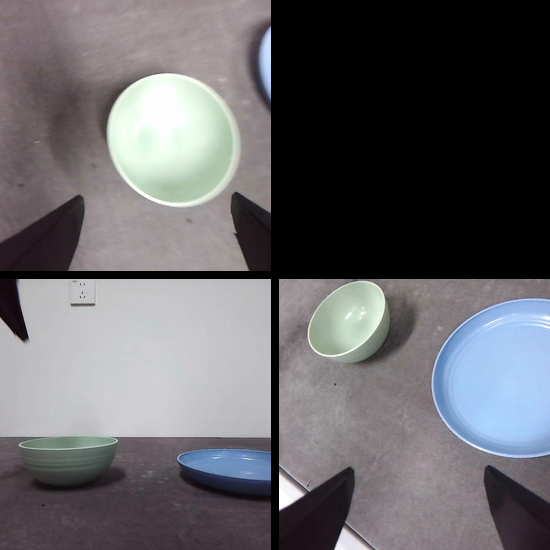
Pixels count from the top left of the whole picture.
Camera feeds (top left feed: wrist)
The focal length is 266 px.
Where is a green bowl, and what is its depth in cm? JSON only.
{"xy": [173, 139], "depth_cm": 31.4}
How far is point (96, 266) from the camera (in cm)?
27.2
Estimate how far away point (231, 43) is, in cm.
38.1
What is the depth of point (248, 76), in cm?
37.4
